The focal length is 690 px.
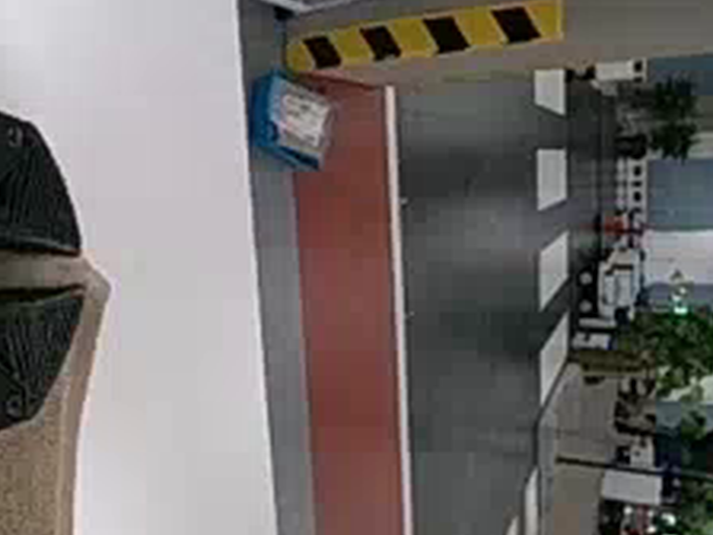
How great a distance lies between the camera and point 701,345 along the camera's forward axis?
865.3cm

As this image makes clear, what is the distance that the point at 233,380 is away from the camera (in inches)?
16.64

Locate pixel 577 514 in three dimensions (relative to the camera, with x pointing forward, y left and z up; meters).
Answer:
(8.534, -2.677, -3.006)

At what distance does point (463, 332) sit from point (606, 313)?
5.57 meters

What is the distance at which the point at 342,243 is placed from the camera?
2.54 meters

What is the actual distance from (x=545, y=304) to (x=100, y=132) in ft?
22.51

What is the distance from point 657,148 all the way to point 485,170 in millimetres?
10933

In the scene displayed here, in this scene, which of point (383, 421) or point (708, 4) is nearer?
point (708, 4)

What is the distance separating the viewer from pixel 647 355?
8.53 meters

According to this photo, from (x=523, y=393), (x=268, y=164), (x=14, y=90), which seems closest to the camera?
(x=14, y=90)

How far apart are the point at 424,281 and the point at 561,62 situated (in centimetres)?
141.8

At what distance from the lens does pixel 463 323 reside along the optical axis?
4138 millimetres

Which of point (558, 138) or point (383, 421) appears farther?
point (558, 138)

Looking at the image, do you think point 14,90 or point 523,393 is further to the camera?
point 523,393

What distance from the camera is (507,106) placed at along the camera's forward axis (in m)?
5.16

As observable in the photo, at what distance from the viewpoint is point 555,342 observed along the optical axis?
24.579 feet

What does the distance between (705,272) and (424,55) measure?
14.25 m

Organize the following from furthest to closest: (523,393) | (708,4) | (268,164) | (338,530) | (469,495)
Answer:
(523,393), (469,495), (338,530), (268,164), (708,4)

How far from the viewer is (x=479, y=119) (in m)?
4.39

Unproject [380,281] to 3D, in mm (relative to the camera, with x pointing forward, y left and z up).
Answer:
(2878, -94, -59)

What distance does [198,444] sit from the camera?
1.290 feet

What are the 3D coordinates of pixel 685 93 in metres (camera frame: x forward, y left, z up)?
(13.754, -6.361, 3.368)

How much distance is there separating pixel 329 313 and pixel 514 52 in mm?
1048
